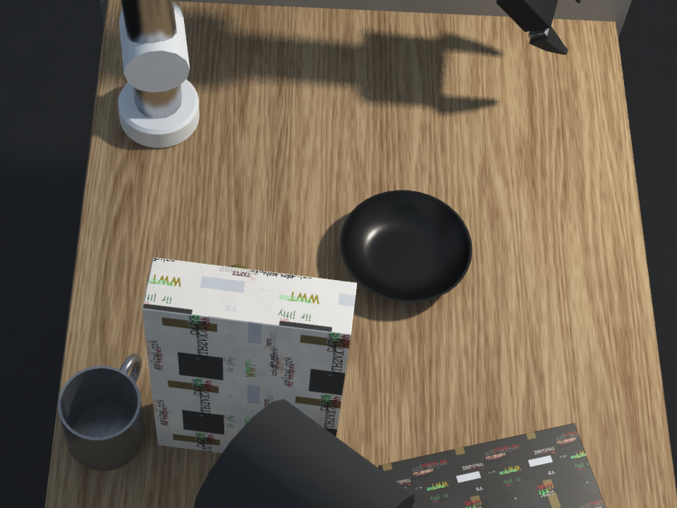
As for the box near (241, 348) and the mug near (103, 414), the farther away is the mug.
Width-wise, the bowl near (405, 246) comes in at 0.15 metres.
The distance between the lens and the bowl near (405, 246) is 1.64 metres.
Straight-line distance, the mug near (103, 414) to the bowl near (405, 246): 0.40 metres.
